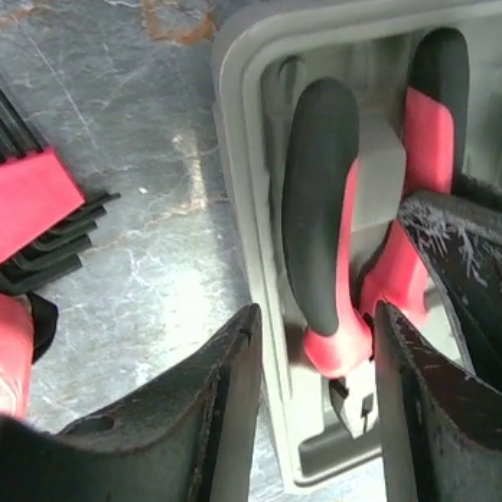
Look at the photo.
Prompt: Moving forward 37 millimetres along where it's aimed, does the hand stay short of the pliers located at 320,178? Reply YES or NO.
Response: NO

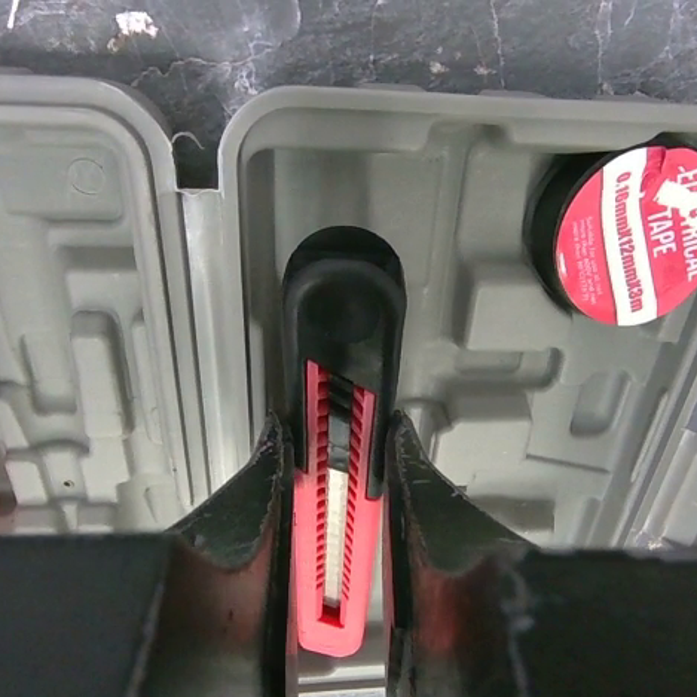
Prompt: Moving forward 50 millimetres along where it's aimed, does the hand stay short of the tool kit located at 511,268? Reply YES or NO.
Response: NO

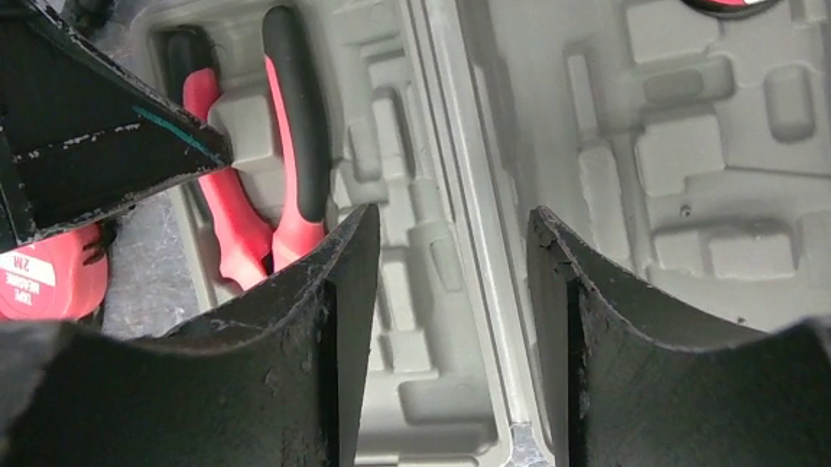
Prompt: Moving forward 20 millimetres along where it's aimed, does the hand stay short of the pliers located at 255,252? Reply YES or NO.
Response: YES

